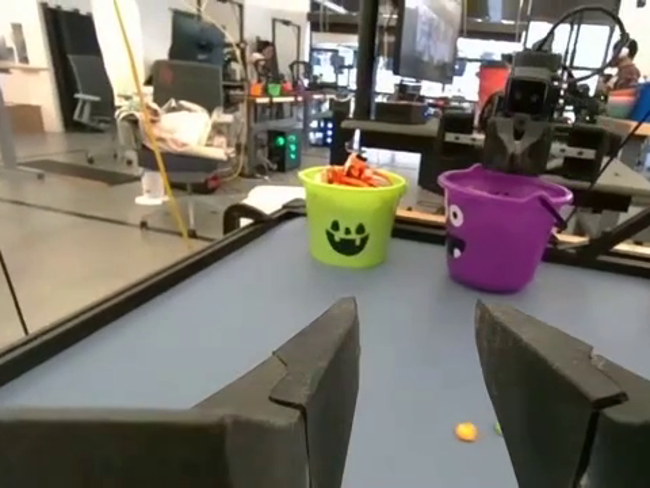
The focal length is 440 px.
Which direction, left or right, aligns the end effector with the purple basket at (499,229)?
right
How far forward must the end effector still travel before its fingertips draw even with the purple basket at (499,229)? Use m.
0.395
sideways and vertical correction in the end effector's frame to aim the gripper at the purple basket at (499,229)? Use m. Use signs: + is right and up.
(0.131, -0.099)
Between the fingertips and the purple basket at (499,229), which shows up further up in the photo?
the purple basket at (499,229)
